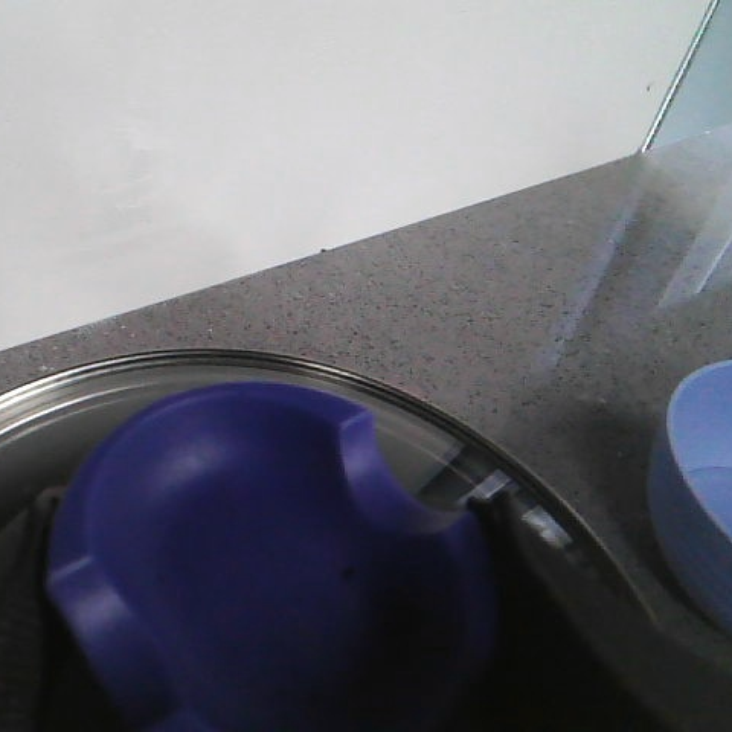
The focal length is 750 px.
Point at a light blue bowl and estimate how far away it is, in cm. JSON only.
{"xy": [706, 461], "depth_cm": 36.0}
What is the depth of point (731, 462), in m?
0.361
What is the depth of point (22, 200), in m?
0.342
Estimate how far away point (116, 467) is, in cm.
10.4
